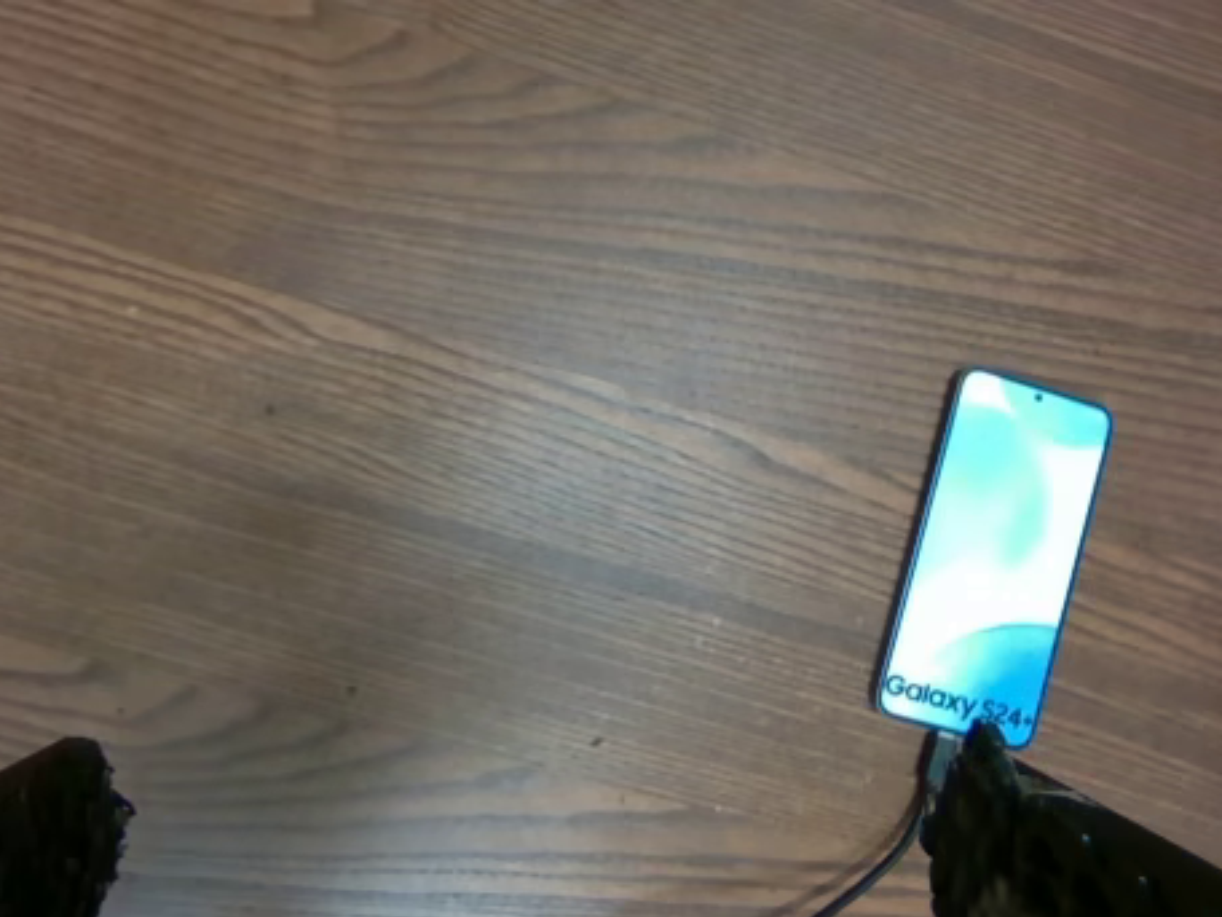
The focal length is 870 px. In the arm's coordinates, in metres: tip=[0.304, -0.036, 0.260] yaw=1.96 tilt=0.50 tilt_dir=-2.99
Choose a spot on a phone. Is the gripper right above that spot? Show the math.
Phone: pixel (1016, 467)
Going straight down, the gripper lands at: (454, 585)
Error right in the picture ≈ 0.245 m
Error up in the picture ≈ 0.053 m
Picture right, in the arm's axes = (cos(yaw), sin(yaw)) = (cos(1.96), sin(1.96)) = (-0.379, 0.925)
Picture up, in the arm's axes = (-sin(yaw), cos(yaw)) = (-0.925, -0.379)
Move = error right × picture right + error up × picture up = 0.245 × (-0.379, 0.925) + 0.053 × (-0.925, -0.379) = (-0.142, 0.207) m
Target = tip + move = (0.304, -0.036) + (-0.142, 0.207) = (0.162, 0.171) m
Distance to move = √((-0.142)² + 0.207²) = 0.251 m
Lined up (within 0.02 m)? 0.251 ≥ 0.02, so no
